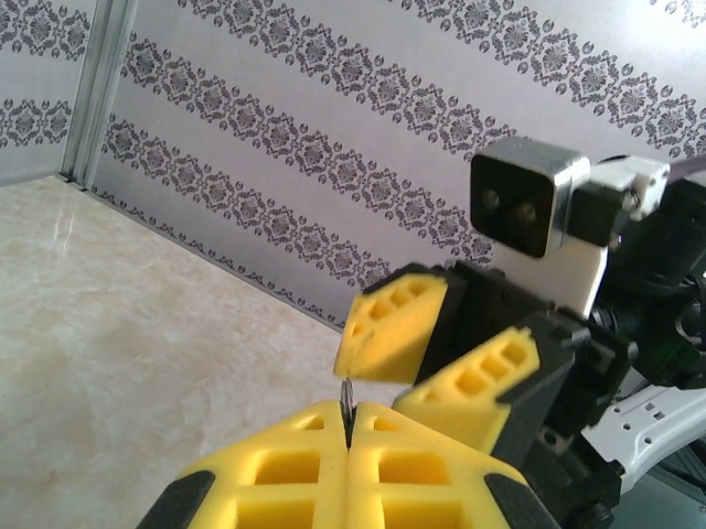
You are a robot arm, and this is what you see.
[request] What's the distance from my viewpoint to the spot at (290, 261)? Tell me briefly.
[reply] It's about 745 millimetres away.
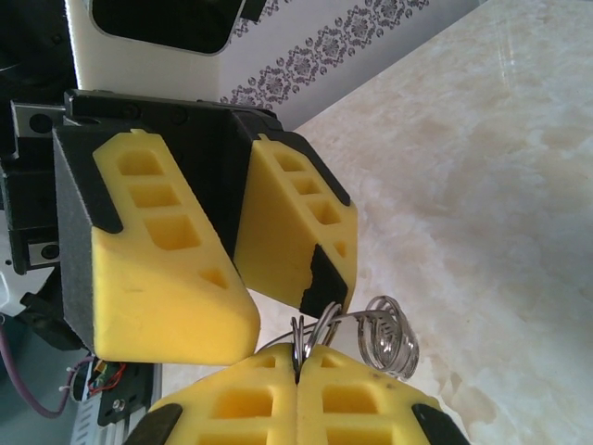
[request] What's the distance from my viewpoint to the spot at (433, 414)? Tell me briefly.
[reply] It's about 60 millimetres away.
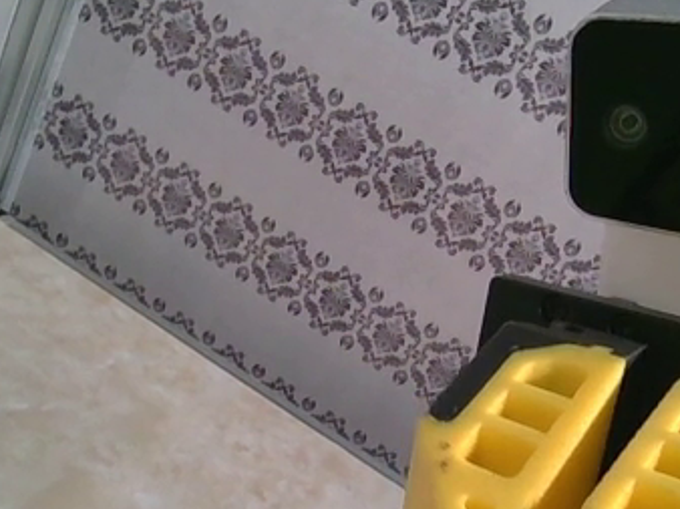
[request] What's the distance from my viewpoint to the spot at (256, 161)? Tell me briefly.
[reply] It's about 732 millimetres away.
